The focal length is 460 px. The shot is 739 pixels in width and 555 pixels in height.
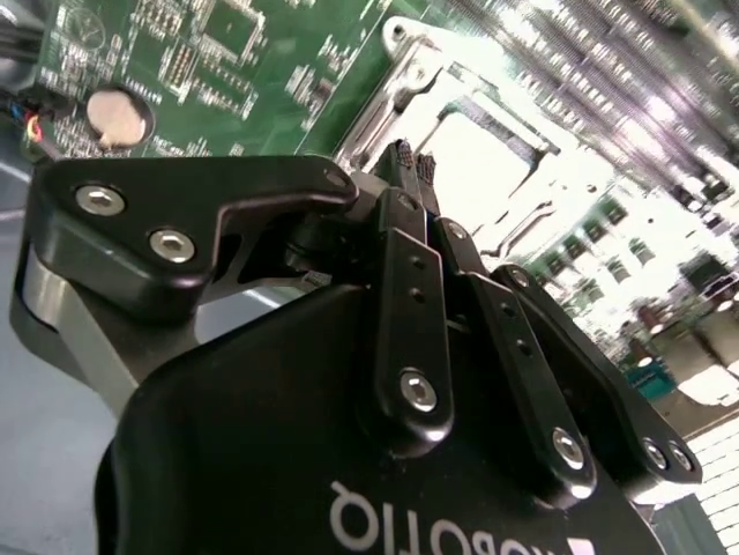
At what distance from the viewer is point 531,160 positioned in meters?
0.17

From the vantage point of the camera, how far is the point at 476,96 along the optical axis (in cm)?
15.5

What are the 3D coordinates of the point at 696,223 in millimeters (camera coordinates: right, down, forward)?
(135, -21, 185)

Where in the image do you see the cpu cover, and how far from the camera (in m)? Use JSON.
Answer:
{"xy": [404, 69], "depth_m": 0.147}

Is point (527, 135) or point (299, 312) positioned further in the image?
point (527, 135)

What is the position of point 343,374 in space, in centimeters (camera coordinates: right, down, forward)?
(-0.4, 1.6, 7.5)

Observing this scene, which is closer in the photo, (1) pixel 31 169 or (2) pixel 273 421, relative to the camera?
(2) pixel 273 421

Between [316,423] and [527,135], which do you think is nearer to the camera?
[316,423]

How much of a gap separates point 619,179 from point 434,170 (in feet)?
0.24

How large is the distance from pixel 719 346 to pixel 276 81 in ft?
0.71

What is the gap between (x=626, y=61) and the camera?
14.7cm

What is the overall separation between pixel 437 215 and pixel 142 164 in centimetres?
8.1

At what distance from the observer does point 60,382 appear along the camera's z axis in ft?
0.95

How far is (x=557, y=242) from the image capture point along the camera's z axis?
0.631ft

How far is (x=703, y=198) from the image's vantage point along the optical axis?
0.17 metres

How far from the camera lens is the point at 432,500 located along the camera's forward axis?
0.07 meters

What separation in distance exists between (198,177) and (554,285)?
163 mm

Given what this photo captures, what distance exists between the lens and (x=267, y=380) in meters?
0.07
